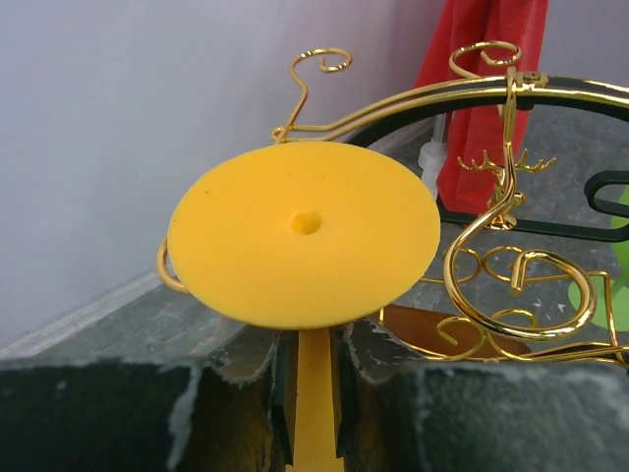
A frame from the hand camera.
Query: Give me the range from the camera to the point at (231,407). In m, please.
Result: 0.043 meters.
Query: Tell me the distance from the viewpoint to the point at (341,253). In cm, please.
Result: 9.5 centimeters.
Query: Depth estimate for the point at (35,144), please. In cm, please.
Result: 34.0 centimeters.
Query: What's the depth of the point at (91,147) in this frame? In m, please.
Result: 0.369 meters.
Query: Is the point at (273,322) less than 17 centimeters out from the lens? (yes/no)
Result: Yes.
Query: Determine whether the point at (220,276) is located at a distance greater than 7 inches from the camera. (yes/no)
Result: No.
